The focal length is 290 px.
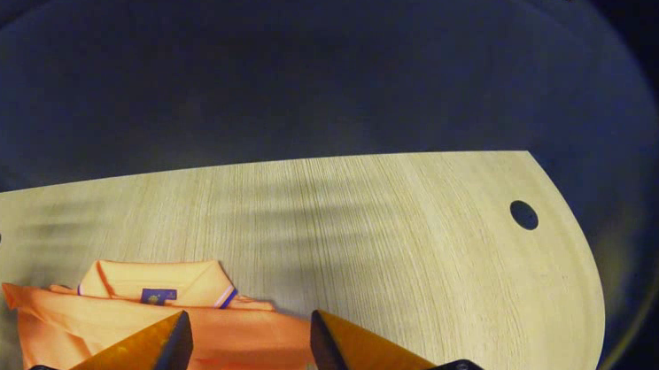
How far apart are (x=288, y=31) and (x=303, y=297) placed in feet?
0.906

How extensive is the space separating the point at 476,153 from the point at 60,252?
64.7 centimetres

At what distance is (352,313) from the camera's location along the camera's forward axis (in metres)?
0.239

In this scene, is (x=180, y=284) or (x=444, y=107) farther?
(x=444, y=107)

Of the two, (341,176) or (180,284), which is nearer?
(180,284)

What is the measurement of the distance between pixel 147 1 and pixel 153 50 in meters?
0.061

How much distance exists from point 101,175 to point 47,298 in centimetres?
23.7

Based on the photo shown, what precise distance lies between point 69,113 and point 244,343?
1.153 feet

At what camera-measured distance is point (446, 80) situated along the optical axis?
0.294 metres

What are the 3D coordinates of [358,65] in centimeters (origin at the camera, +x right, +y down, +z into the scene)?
(3.7, -13.5, 26.8)

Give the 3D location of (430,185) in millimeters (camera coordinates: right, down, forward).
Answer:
(139, -1, 373)

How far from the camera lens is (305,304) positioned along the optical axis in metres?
0.241

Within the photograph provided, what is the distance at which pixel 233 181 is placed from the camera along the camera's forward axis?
0.357 meters

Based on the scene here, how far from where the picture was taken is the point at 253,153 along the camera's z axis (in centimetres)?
36.3

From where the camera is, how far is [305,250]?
288 mm

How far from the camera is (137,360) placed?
0.070 metres

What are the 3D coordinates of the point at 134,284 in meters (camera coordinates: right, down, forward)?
(-0.197, 0.120, 0.228)

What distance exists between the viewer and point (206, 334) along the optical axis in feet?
0.643

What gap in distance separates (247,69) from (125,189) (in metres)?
0.265

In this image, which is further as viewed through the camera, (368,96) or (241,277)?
(368,96)

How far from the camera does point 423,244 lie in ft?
0.991
